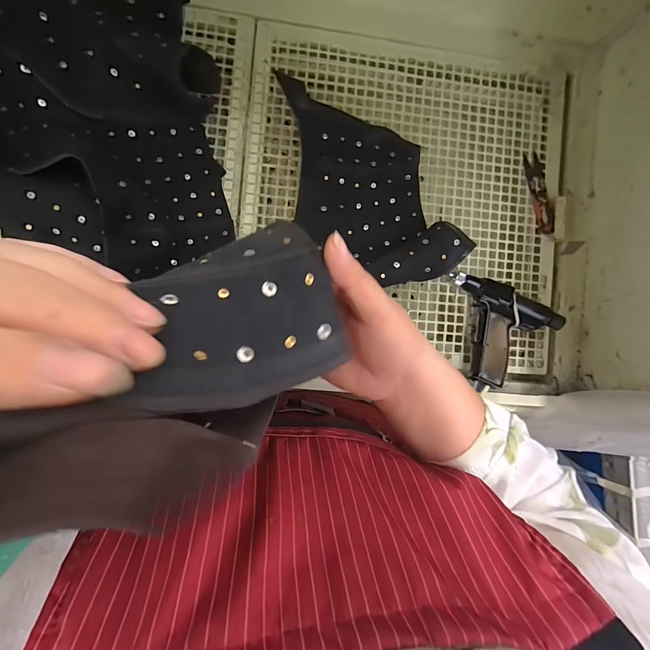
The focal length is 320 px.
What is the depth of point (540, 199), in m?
0.444
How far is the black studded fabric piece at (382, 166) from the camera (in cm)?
40.3
